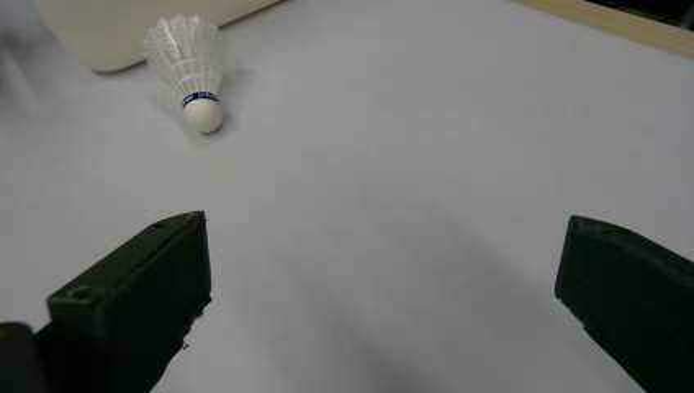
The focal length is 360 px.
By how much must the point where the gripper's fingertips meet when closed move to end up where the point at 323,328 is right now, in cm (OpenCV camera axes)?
(-2.0, 5.8, 6.0)

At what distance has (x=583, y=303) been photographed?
83mm

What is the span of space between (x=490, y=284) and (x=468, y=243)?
0.080ft

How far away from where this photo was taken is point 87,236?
218mm

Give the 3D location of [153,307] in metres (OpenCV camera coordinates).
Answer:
(-0.030, 0.017, 0.056)

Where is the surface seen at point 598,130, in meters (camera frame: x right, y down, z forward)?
(0.166, -0.043, 0.232)

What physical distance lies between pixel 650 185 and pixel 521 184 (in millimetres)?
71

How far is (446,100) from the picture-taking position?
10.36 inches

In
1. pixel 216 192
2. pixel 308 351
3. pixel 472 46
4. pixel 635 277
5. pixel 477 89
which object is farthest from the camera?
pixel 472 46

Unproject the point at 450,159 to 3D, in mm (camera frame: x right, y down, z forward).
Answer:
(67, -24, 229)

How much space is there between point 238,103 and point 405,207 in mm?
162

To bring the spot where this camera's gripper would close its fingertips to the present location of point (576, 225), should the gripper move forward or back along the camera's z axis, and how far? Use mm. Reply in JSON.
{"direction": "back", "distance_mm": 28}

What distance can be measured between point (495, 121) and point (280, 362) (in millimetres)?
202

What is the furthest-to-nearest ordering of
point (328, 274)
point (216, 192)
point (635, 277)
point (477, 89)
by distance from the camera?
1. point (477, 89)
2. point (216, 192)
3. point (328, 274)
4. point (635, 277)

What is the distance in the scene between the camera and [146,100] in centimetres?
29.5

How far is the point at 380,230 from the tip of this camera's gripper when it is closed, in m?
0.092

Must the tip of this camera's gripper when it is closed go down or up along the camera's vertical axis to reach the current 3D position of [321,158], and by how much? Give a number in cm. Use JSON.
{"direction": "up", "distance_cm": 3.2}

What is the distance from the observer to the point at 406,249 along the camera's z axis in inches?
7.64

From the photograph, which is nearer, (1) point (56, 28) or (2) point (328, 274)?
(2) point (328, 274)

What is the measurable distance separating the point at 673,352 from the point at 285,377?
14.1 centimetres

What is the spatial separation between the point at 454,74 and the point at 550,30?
0.356ft

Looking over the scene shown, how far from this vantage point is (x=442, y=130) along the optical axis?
24.5cm

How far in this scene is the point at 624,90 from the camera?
255 mm

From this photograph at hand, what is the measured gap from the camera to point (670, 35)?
28.6cm

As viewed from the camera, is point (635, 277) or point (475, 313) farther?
point (475, 313)

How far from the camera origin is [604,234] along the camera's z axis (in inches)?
3.08
